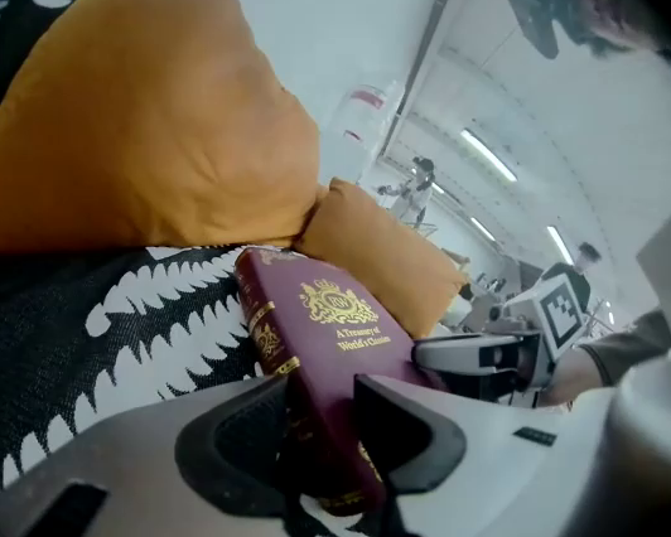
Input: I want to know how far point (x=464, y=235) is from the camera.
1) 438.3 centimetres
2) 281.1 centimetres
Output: 1)
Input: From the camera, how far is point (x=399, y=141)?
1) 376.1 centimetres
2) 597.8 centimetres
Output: 1)
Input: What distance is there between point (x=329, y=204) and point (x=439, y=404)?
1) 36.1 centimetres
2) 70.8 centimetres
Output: 1)
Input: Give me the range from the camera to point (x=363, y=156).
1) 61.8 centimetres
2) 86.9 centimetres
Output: 2)
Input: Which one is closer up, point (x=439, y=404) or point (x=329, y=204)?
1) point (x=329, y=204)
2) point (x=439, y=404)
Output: 2)
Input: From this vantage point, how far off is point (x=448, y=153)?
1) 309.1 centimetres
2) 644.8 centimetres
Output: 1)
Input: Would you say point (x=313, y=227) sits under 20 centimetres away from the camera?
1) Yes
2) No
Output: 2)
